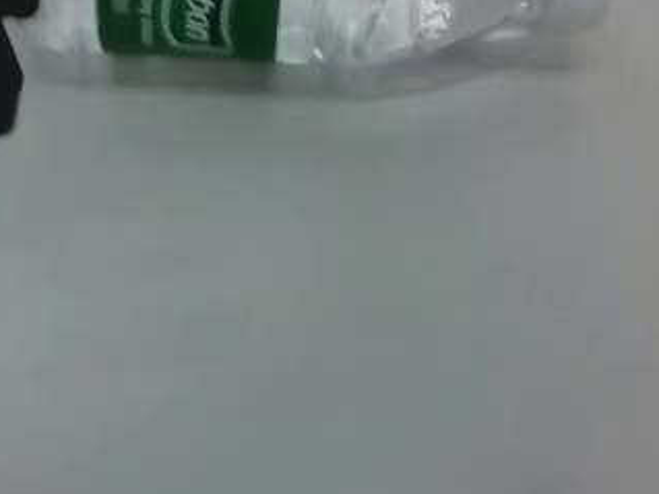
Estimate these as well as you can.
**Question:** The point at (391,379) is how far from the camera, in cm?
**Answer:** 34.0

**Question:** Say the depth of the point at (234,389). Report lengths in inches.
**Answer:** 13.2

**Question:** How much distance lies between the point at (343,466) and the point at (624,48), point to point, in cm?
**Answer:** 17.2

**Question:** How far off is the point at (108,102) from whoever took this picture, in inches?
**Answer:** 15.1

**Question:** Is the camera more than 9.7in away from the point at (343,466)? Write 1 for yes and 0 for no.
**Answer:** 1

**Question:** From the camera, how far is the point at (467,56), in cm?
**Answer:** 40.4

